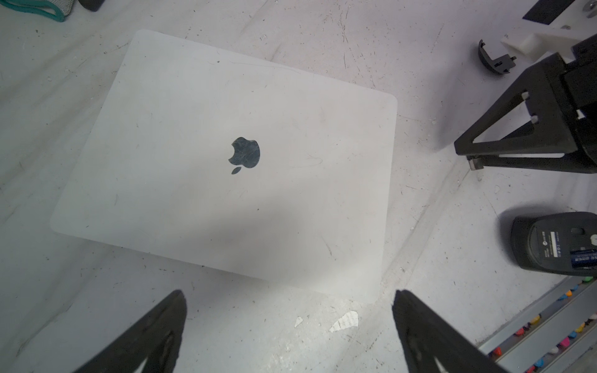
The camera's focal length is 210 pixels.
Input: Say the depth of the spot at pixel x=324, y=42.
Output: Its depth is about 26.6 cm.
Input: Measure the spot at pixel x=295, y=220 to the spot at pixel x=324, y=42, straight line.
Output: About 21.4 cm.
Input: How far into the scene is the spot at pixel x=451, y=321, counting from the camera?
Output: The spot at pixel x=451, y=321 sits about 20.8 cm away.
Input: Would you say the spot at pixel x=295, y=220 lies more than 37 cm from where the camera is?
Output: no
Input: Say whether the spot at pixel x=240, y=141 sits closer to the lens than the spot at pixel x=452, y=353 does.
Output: no
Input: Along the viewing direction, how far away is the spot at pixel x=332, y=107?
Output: Approximately 23.2 cm.
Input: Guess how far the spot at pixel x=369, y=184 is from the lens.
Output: 21.7 cm or so.
